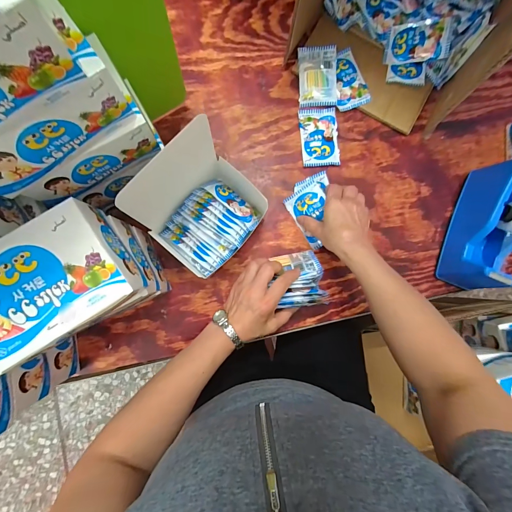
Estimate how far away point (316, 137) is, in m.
0.51
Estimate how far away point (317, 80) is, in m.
0.51
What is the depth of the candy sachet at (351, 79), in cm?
52.1
